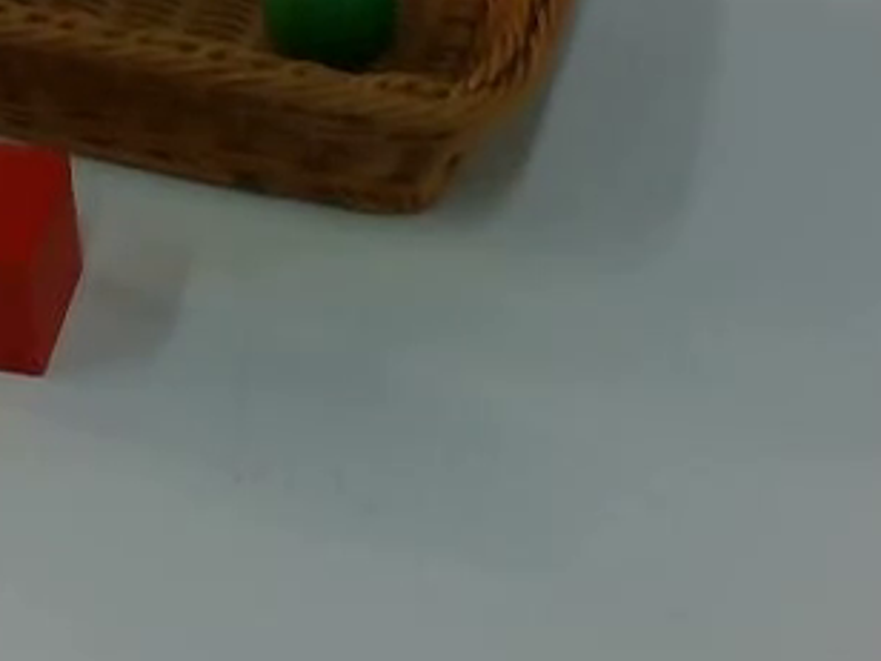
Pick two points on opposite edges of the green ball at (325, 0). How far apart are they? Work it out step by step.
True size ≈ 4.2 cm
Opposite edges: (264, 0), (396, 0)
Apparent size = 396 − 264 = 132 px
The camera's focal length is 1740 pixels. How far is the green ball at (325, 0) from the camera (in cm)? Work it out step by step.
Distance = focal length × true size / apparent size = 1740 × 4.2 / 132 = 55.4 cm
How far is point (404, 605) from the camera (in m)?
0.47
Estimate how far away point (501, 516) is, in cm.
48.7
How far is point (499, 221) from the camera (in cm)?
56.3
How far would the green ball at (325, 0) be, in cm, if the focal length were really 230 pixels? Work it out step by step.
Distance = focal length × true size / apparent size = 230 × 4.2 / 132 = 7.3 cm
